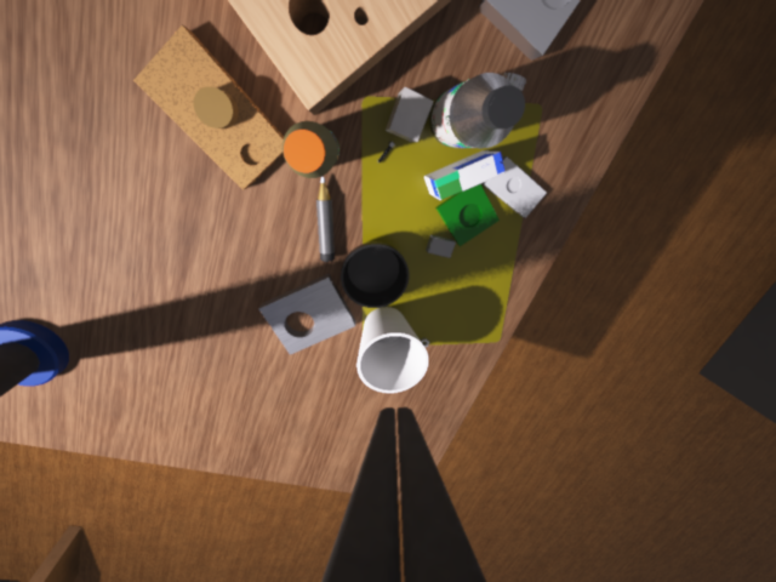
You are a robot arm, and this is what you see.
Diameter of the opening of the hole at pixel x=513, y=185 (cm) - 1.9 centimeters
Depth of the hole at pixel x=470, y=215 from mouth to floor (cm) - 0.6 centimeters
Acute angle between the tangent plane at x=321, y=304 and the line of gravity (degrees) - 90°
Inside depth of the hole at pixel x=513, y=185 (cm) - 0.3 centimeters
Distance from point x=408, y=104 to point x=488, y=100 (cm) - 10.6 centimeters
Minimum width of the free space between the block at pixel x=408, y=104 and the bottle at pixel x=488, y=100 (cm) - 0.8 centimeters
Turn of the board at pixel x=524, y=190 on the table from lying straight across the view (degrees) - 36°
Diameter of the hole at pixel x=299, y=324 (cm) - 4.0 centimeters
